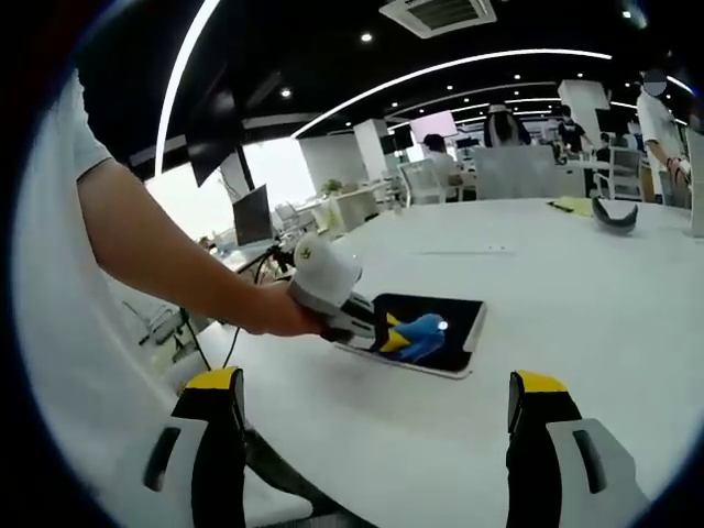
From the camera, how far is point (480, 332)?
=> It's about 11.9 inches away.
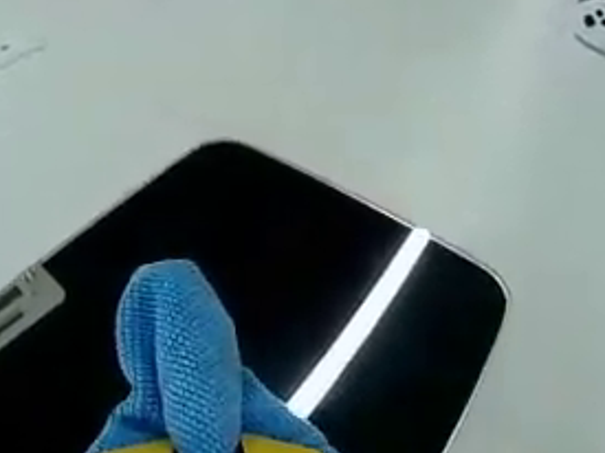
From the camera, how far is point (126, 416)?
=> It's about 4.2 inches away.
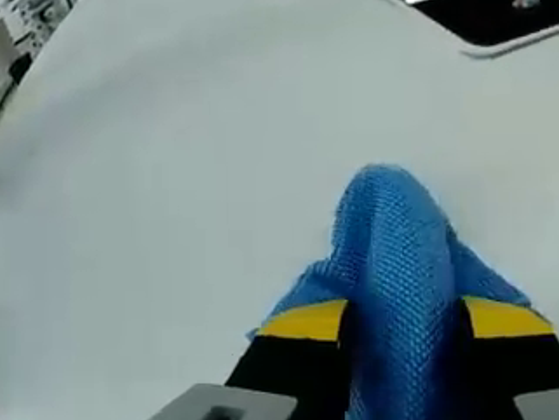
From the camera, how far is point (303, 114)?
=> It's about 8.4 inches away.
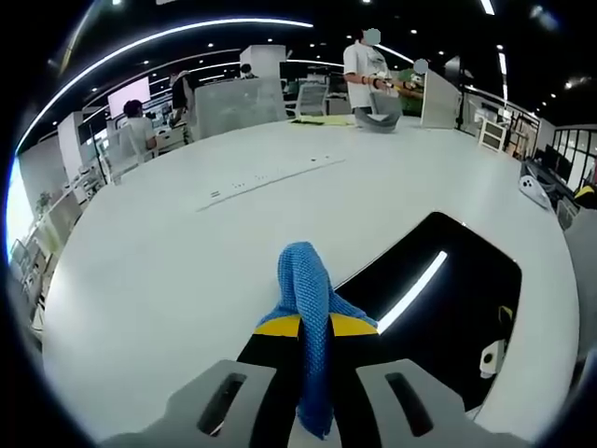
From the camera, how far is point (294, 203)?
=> It's about 10.1 inches away.
